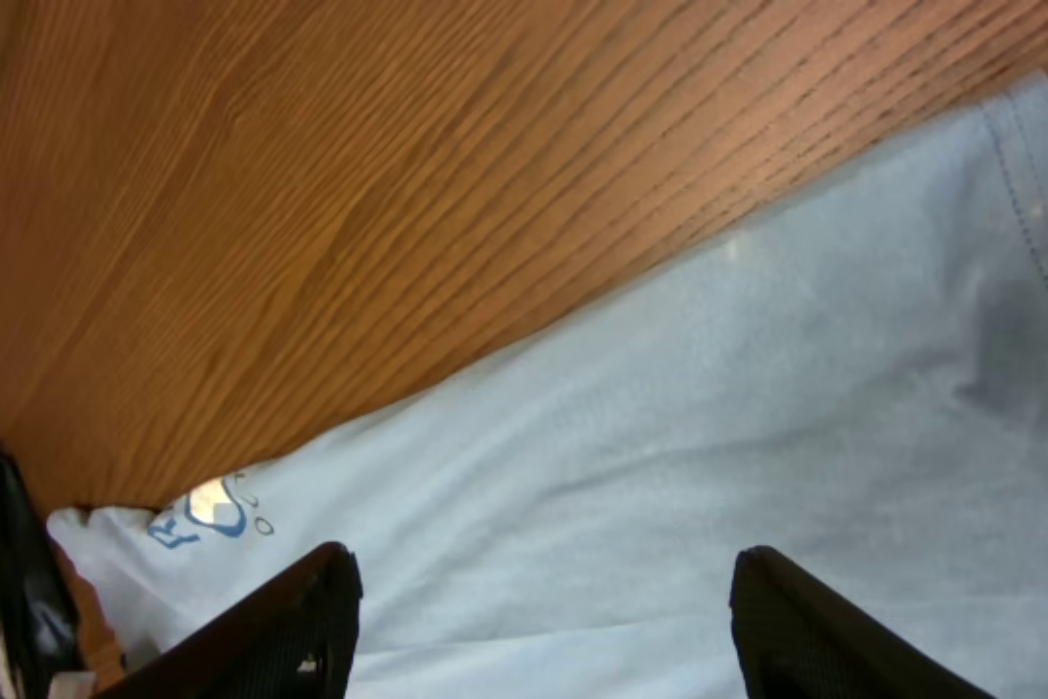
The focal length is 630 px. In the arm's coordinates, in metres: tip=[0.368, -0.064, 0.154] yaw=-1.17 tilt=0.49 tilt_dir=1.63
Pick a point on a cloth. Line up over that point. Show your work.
Cloth: pixel (845, 397)
Going straight down, the gripper lands at: (740, 337)
Error right in the picture ≈ 0.038 m
Error up in the picture ≈ -0.017 m
Picture right, in the arm's axes = (cos(yaw), sin(yaw)) = (cos(-1.17), sin(-1.17)) = (0.390, -0.921)
Picture up, in the arm's axes = (-sin(yaw), cos(yaw)) = (0.921, 0.390)
Move = error right · picture right + error up · picture up = 0.038 · (0.390, -0.921) + (-0.017) · (0.921, 0.390) = (-0.001, -0.042) m
Goal = tip + move = (0.368, -0.064) + (-0.001, -0.042) = (0.367, -0.106) m
Distance to move = √((-0.001)² + (-0.042)²) = 0.042 m
Lined up to begin with (within 0.02 m)? 0.042 ≥ 0.02, so no
